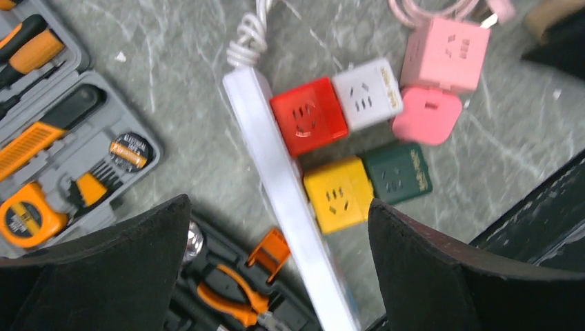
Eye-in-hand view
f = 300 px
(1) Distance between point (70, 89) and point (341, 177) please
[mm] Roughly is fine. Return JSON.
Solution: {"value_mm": 299}
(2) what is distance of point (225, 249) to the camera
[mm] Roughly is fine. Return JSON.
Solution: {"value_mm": 324}
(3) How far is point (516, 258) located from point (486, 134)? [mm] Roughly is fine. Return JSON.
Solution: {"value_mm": 159}
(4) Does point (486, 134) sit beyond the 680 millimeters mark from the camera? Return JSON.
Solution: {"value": false}
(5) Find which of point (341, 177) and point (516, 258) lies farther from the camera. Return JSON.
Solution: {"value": "point (516, 258)"}
